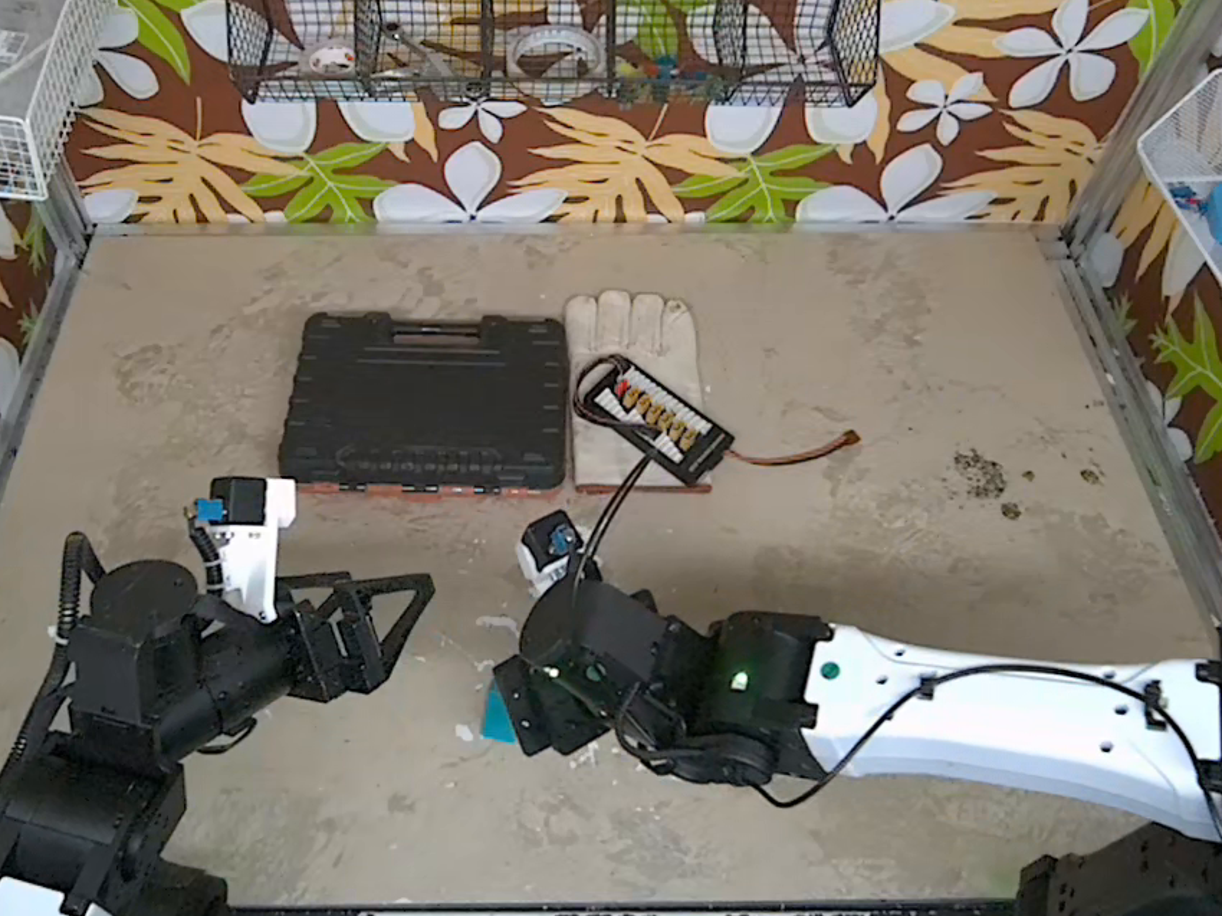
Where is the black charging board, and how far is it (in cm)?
(613, 393), 104.5 cm
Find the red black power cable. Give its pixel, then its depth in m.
(850, 436), 1.049 m
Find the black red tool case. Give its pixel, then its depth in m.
(374, 409), 1.021 m
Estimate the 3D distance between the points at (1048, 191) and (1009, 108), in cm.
15.6
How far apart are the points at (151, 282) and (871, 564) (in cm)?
81.9
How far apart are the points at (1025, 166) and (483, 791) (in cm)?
89.5
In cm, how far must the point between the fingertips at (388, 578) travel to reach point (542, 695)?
13.6
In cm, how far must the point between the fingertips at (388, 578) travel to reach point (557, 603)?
17.4
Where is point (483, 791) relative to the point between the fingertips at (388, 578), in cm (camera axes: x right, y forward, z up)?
6.3, 10.6, -19.5
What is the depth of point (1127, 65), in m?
1.09
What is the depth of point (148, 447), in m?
1.04
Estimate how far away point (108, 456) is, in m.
1.05
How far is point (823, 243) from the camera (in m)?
1.22
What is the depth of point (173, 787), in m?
0.57
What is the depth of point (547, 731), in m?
0.69
